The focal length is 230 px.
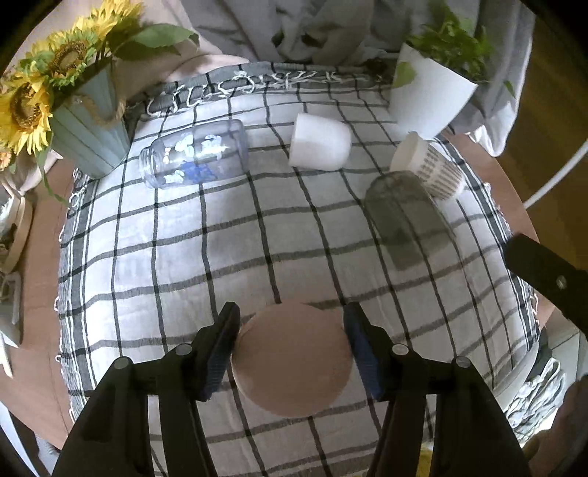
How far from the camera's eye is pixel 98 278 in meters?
0.19

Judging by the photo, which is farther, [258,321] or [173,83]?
[173,83]

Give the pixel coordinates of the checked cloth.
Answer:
(184, 239)

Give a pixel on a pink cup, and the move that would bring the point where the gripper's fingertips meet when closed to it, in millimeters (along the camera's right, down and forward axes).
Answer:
(292,358), offset (1, 12, -42)

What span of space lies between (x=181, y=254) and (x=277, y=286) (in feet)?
0.33

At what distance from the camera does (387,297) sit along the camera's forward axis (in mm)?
205

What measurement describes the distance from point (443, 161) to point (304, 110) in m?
0.22

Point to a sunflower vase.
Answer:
(88,132)

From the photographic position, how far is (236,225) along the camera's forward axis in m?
0.23

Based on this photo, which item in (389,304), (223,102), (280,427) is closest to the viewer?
(280,427)

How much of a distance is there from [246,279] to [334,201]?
12.5 cm

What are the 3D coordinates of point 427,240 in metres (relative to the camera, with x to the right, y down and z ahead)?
(0.130, -0.008, 0.188)

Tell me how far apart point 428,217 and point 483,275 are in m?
0.14

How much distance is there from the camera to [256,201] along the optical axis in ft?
0.78

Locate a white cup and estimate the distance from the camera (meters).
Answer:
(318, 141), 0.213 meters

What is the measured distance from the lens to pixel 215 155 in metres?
0.20

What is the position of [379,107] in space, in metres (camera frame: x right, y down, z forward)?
(0.163, -0.262, 0.335)

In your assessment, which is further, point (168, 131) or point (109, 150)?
point (168, 131)

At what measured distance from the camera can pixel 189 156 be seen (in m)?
0.19

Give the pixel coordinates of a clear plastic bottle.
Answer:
(195, 154)

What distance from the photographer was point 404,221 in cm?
19.0

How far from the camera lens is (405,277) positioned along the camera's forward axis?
8.42 inches
